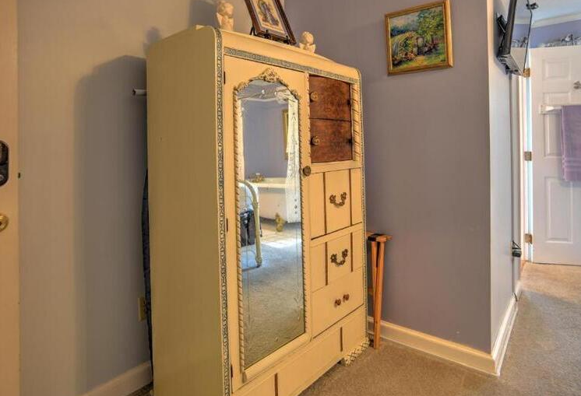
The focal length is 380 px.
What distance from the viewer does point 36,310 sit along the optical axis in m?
1.45

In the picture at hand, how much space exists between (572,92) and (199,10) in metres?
3.49

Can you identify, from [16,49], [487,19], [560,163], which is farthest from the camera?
[560,163]

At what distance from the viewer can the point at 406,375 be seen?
1901 millimetres

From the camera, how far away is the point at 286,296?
5.34 feet

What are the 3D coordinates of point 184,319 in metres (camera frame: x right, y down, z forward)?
(-0.42, 0.48, 1.48)

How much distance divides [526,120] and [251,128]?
11.1 feet

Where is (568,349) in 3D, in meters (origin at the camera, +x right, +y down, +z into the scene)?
(1.57, 0.86, 2.11)

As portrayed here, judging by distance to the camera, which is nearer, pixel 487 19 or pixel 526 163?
pixel 487 19

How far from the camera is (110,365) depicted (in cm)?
168

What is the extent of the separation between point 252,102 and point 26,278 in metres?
1.08

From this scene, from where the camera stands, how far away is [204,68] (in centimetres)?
134

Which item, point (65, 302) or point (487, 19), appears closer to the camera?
point (65, 302)

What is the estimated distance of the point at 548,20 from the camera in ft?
12.4

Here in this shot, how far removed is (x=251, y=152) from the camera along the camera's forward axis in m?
1.46

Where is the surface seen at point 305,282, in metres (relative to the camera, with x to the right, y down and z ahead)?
(0.07, 0.38, 1.69)

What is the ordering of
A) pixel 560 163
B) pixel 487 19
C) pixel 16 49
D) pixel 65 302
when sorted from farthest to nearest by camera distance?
pixel 560 163 → pixel 487 19 → pixel 65 302 → pixel 16 49

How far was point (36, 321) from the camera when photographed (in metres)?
1.45

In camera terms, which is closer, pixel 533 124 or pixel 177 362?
pixel 177 362

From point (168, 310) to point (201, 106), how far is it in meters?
0.84

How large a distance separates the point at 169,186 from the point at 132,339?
78cm

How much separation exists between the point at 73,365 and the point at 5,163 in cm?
88

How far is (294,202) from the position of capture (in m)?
1.66
